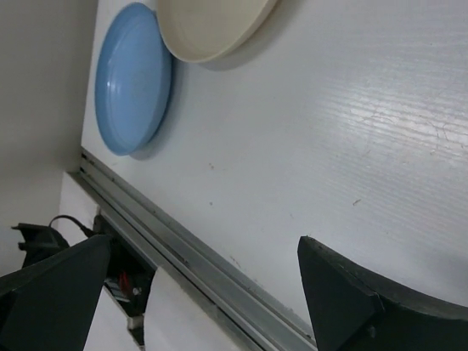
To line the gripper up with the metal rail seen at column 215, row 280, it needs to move 0.2 in right.
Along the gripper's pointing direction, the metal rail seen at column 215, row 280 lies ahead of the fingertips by 3.3 in.
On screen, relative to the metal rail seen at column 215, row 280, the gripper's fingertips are higher.
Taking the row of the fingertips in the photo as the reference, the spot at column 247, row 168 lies above it.
